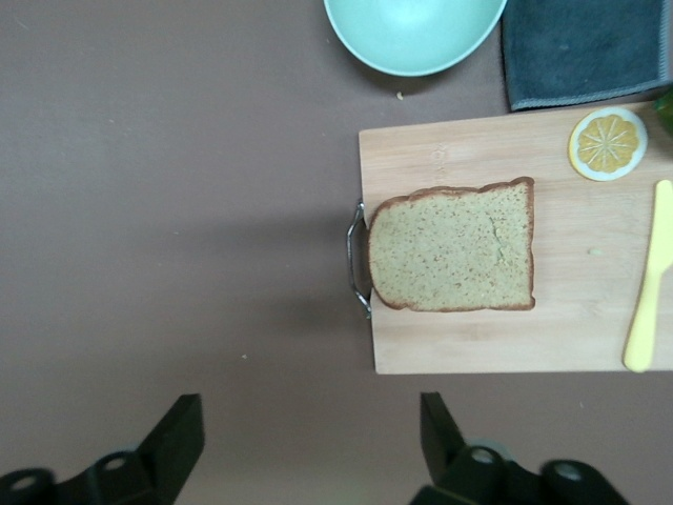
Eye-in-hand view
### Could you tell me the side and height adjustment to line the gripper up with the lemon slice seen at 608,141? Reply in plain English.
Shift it 233 millimeters right and 132 millimeters up.

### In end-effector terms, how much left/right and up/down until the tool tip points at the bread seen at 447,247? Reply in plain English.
Just 107 millimeters right and 43 millimeters up.

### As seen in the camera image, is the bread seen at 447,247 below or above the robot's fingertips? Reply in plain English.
The bread seen at 447,247 appears above the robot's fingertips in the camera image.

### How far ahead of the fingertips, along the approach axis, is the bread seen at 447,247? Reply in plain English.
About 197 millimeters, forward only.

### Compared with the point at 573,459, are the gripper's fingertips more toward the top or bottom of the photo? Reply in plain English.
The gripper's fingertips are closer to the top edge than the point at 573,459.

